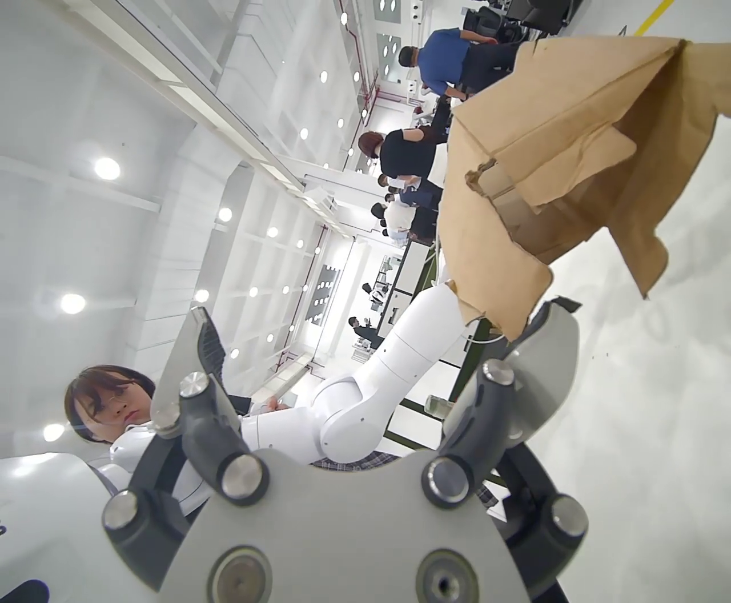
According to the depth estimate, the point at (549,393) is 3 in from the camera.
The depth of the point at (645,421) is 9 in.
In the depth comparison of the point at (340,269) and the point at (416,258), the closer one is the point at (416,258).
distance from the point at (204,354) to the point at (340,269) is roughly 263 in
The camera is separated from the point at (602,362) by 12 in.
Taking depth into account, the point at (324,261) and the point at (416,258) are 212 in apart.
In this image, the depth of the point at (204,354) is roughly 4 in.
